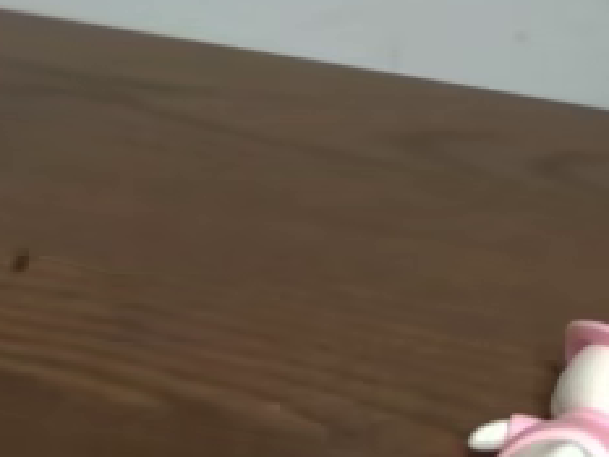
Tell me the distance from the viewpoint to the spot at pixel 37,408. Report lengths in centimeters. 33.4 centimeters
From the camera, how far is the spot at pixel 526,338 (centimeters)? 37.6 centimeters
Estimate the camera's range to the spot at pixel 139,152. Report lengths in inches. 19.6 inches
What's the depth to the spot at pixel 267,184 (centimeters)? 47.6 centimeters
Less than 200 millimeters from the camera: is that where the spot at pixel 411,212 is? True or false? false
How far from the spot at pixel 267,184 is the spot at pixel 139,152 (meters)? 0.076 meters
